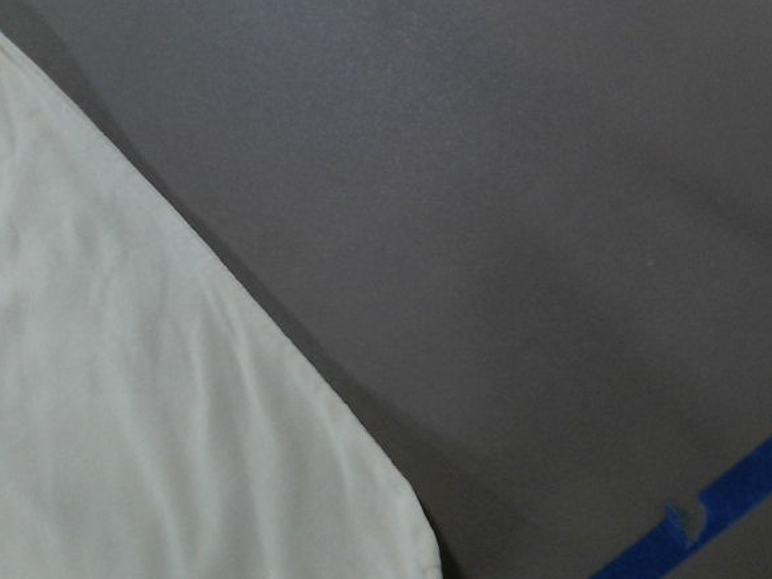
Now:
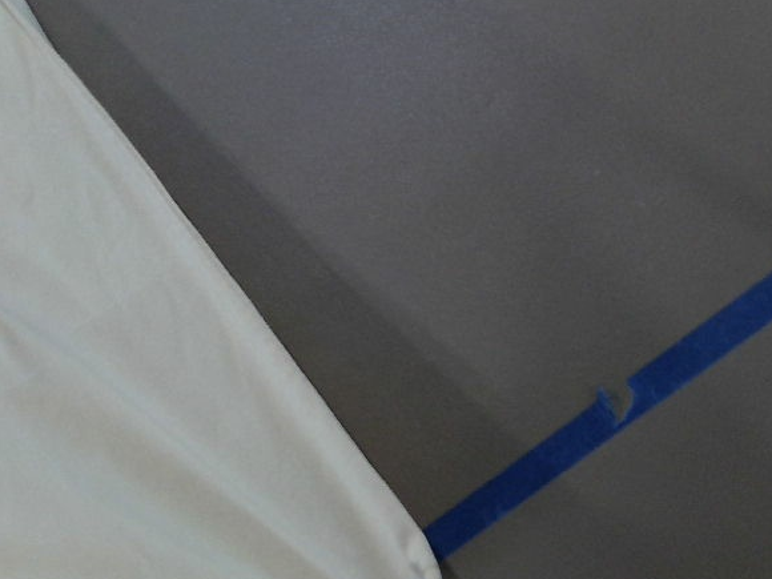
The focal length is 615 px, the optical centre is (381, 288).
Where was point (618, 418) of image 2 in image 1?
[690, 538]
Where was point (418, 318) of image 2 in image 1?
[463, 425]
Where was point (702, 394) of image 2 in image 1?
out of view
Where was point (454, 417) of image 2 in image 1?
[508, 536]
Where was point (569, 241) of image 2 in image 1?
[625, 340]
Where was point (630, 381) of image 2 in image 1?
[702, 496]
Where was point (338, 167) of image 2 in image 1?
[371, 260]
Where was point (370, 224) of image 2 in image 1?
[407, 322]
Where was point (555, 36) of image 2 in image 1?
[598, 121]
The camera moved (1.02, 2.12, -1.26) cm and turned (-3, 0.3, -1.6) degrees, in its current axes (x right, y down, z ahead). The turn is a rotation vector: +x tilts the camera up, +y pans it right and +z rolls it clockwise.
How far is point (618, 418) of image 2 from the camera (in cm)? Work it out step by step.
Match in image 1: (690, 538)
Lens distortion: small
With the camera's turn undone = (690, 538) rotated by (3, -0.3, 1.6) degrees = (673, 509)
Shift in y = 509 - 418 = 91 px
Pixels from centre = 509 - 288 = 221 px
Depth = (focal length × move down - pixels from centre × move ahead) / shift = (615 × 2.12 - 221 × (-1.26)) / 91 = (1303.8 - (-278.46)) / 91 = 1582.26 / 91 = 17.4 cm
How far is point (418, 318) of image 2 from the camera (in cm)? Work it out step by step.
Match in image 1: (463, 425)
Lens distortion: small
With the camera's turn undone = (463, 425) rotated by (3, -0.3, 1.6) degrees = (456, 394)
Shift in y = 394 - 318 = 76 px
Pixels from centre = 394 - 288 = 106 px
Depth = (focal length × move down - pixels from centre × move ahead) / shift = (615 × 2.12 - 106 × (-1.26)) / 76 = (1303.8 - (-133.56)) / 76 = 1437.36 / 76 = 18.9 cm
